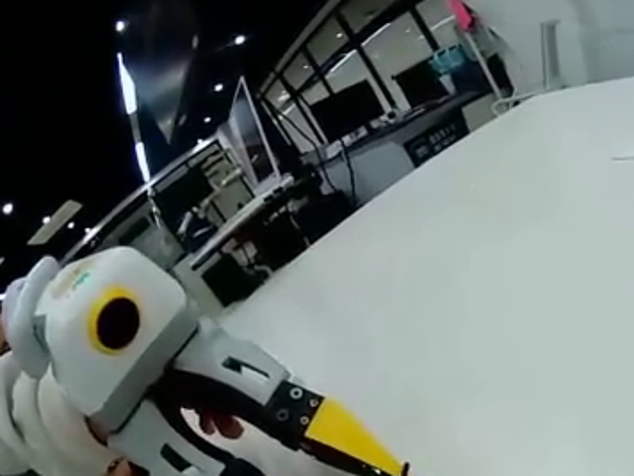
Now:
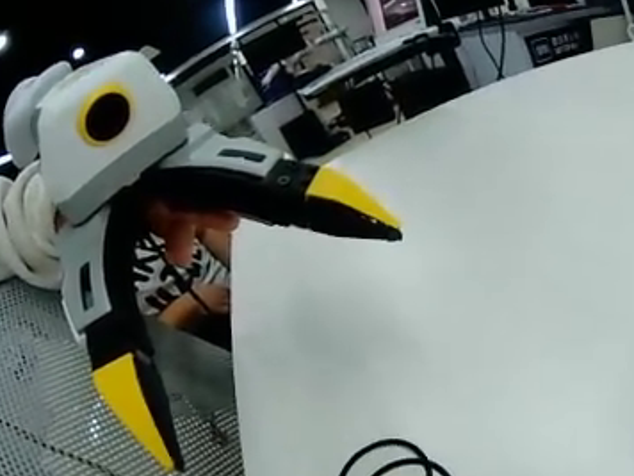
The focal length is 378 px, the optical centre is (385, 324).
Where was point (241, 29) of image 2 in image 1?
[154, 176]
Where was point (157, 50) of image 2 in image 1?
[79, 204]
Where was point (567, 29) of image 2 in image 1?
[441, 124]
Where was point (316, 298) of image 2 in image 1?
hidden
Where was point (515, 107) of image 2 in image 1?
[350, 245]
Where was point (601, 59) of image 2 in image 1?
[439, 163]
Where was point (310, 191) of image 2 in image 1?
moved
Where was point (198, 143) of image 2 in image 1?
moved
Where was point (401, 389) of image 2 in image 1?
out of view
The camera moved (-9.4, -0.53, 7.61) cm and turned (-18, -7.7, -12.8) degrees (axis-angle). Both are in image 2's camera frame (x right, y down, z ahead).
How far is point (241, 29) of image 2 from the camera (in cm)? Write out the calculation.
Same point in image 1: (154, 176)
Lens distortion: too large to triangulate
Depth by eye ≈ 371.6 cm
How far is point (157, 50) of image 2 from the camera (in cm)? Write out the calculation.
Same point in image 1: (79, 204)
Lens distortion: too large to triangulate
Depth by eye ≈ 336.2 cm
